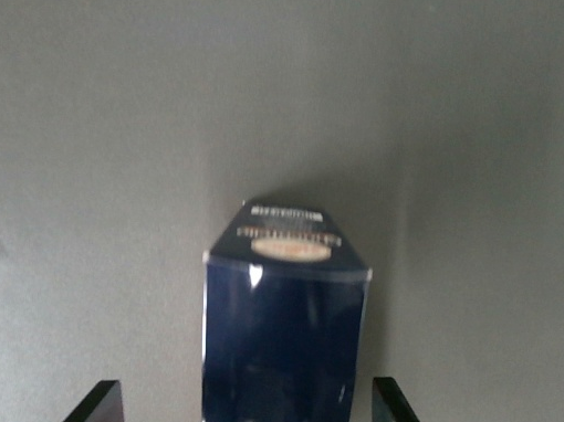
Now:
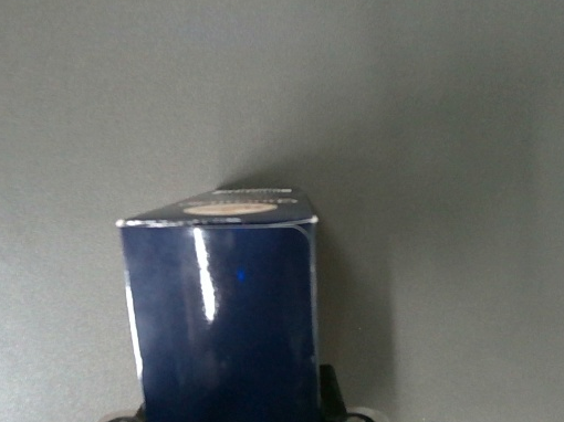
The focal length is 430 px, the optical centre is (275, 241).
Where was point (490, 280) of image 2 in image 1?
[461, 292]
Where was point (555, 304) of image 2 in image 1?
[519, 315]
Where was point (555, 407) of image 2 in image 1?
[515, 407]
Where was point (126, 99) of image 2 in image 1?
[130, 117]
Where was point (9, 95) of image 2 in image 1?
[20, 109]
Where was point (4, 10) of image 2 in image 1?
[18, 29]
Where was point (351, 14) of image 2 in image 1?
[341, 46]
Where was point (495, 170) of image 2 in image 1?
[469, 193]
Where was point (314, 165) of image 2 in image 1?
[303, 183]
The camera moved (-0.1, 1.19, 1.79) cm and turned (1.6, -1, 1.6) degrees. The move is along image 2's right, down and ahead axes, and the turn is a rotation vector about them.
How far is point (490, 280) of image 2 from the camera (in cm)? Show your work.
Match in image 1: (461, 292)
Lens distortion: small
Without the rotation = (461, 292) rotated by (-1.6, 1, -1.6) degrees = (472, 299)
Shift in y = 299 - 280 = 19 px
Pixels from centre = 299 - 241 = 58 px
Depth = (focal length × move down - pixels from centre × move ahead) / shift = (430 × 1.19 - 58 × 1.79) / 19 = (511.7 - 103.82) / 19 = 407.88 / 19 = 21.5 cm
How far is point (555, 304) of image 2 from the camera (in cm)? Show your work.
Match in image 1: (519, 315)
Lens distortion: small
Without the rotation = (519, 315) rotated by (-1.6, 1, -1.6) degrees = (532, 321)
Shift in x = 532 - 555 = -23 px
Pixels from centre = 532 - 275 = 257 px
Depth = (focal length × move right - pixels from centre × move ahead) / shift = (430 × (-0.1) - 257 × 1.79) / (-23) = (-43 - 460.03) / (-23) = -503.03 / (-23) = 21.9 cm
